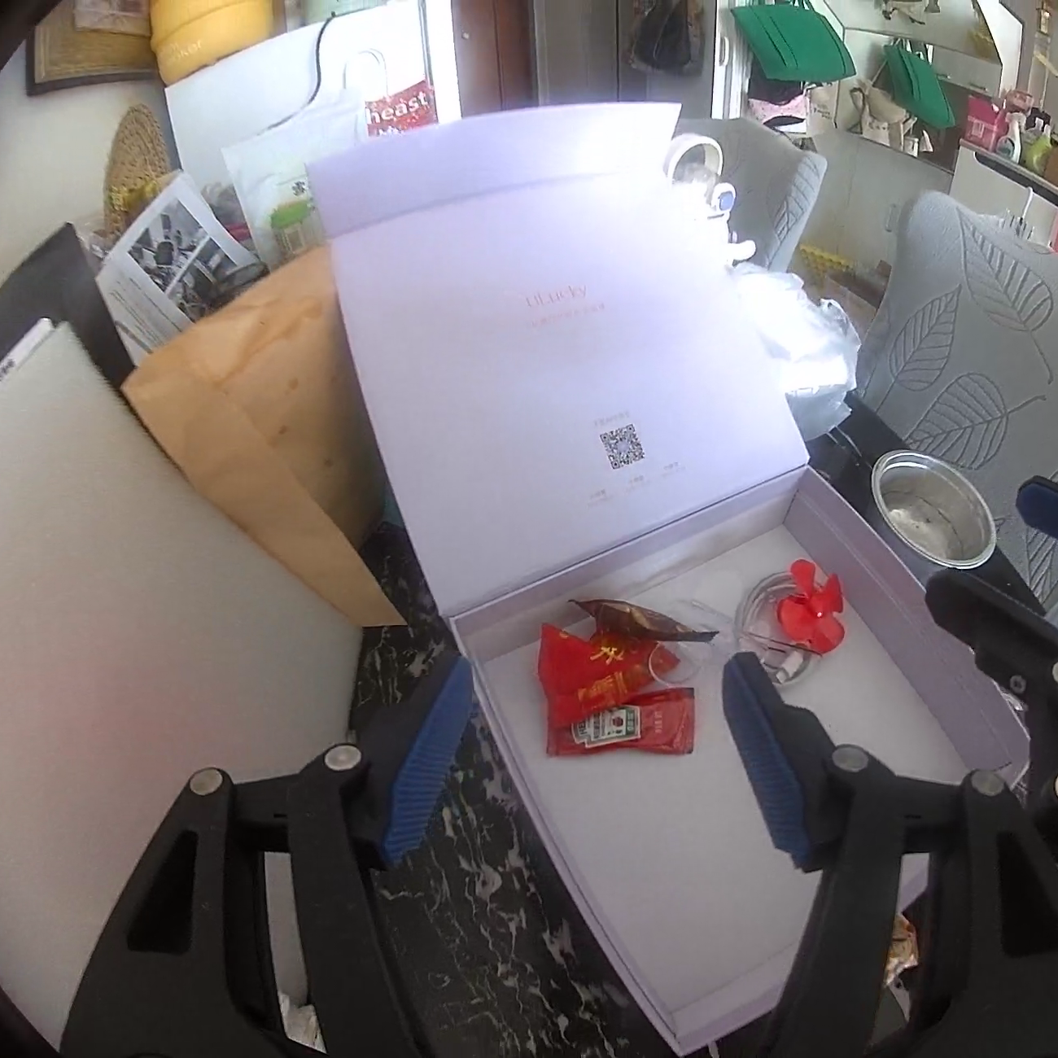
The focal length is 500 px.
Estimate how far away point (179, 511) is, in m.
0.163
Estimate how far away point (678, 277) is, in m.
0.271
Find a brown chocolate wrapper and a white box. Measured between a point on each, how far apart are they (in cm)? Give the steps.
Brown chocolate wrapper: at (614, 615), depth ≈ 24.1 cm
White box: at (491, 391), depth ≈ 23.7 cm
Offset across the image ≈ 12.6 cm
Depth offset = 24.1 − 23.7 = 0.4 cm
Straight-line distance = √(offset across the image² + depth offset²) = √(12.6² + 0.4²) = 12.6 cm
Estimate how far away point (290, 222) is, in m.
0.342
